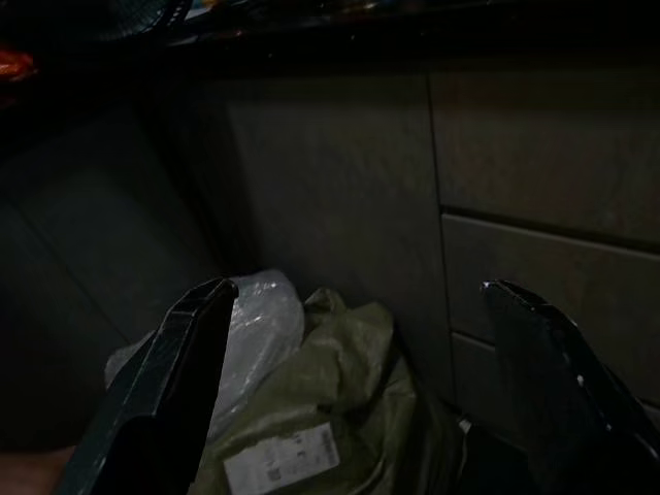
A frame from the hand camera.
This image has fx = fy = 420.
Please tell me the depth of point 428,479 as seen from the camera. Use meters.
0.646 meters
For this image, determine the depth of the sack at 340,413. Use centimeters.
54.4 centimeters
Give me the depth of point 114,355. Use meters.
0.660 meters
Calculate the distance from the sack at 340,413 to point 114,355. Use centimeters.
37.4 centimeters
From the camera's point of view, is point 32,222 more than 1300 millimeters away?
No
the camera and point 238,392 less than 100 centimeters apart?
Yes
